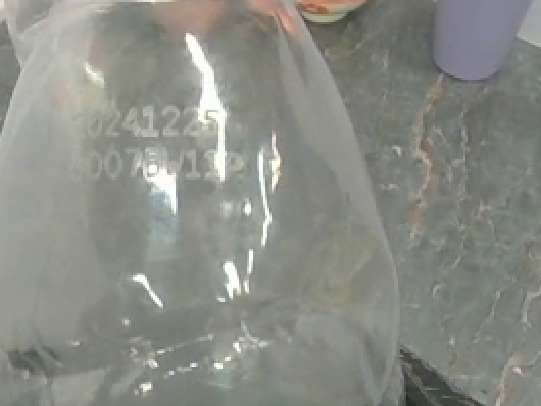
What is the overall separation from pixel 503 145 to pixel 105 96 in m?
0.615

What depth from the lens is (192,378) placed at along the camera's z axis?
0.268 feet

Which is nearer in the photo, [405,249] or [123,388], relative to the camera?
[123,388]

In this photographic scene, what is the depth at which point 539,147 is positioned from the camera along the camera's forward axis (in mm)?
663

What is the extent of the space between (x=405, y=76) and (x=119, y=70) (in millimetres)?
648

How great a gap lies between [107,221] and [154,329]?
0.49 inches

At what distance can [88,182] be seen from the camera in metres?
0.084

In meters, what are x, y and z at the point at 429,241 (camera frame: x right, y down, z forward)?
(0.117, 0.029, 0.600)

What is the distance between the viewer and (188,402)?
0.082 meters

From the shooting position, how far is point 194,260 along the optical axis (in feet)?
0.273

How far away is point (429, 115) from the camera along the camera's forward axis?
0.684 m

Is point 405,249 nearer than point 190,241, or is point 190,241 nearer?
point 190,241

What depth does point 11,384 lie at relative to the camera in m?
0.088

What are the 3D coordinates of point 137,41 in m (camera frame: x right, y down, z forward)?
(-0.014, -0.017, 0.085)

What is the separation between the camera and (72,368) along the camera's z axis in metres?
0.083

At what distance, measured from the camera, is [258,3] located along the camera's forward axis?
0.089 metres

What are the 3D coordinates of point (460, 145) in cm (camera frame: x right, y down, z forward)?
(15.2, -4.5, 66.2)

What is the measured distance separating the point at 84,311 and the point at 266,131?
27 mm

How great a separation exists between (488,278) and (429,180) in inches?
3.82

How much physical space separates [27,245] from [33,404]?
0.018 m
